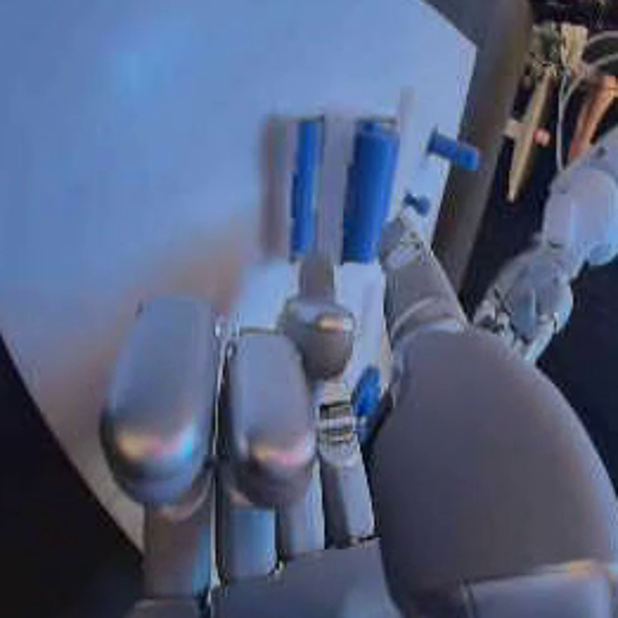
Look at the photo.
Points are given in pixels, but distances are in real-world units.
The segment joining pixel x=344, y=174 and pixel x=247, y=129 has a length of 0.058m.
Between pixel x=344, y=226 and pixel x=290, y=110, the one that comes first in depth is pixel x=290, y=110.
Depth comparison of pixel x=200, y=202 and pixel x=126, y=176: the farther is pixel x=200, y=202.
